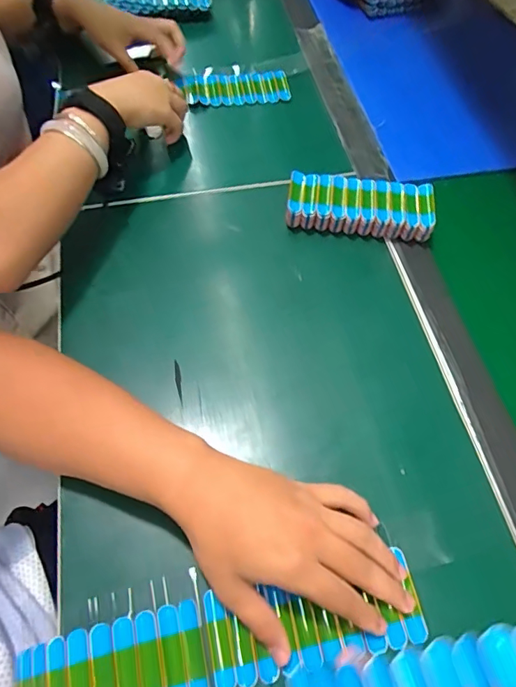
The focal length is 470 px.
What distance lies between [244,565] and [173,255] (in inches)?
12.50

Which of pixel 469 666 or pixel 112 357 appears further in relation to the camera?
pixel 112 357

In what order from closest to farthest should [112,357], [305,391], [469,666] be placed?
[469,666], [305,391], [112,357]

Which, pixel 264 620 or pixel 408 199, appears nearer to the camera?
pixel 264 620

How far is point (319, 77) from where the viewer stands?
639mm

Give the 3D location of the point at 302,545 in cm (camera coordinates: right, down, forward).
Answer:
(3.0, 13.5, 31.4)

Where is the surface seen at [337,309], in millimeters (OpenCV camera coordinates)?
(79, -34, 461)

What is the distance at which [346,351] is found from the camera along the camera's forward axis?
1.439 feet

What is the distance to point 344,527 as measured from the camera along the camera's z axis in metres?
0.33

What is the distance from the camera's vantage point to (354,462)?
1.292 feet

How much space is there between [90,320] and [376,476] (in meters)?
0.31

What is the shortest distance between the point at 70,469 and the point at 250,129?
18.72 inches

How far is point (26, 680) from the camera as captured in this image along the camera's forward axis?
0.33m

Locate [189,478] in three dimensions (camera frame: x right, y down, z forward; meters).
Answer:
(-0.048, 0.094, 0.328)

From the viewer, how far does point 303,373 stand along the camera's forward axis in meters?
0.43

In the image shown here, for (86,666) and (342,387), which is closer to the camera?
(86,666)

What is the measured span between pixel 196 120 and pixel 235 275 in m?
0.26

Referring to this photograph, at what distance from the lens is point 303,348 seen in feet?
1.46

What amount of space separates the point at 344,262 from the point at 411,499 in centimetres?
24.2

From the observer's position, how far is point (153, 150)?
0.55 m

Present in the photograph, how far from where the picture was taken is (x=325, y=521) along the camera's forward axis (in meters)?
0.33

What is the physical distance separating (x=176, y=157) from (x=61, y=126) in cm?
17.8

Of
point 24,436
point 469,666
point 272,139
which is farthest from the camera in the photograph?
point 272,139
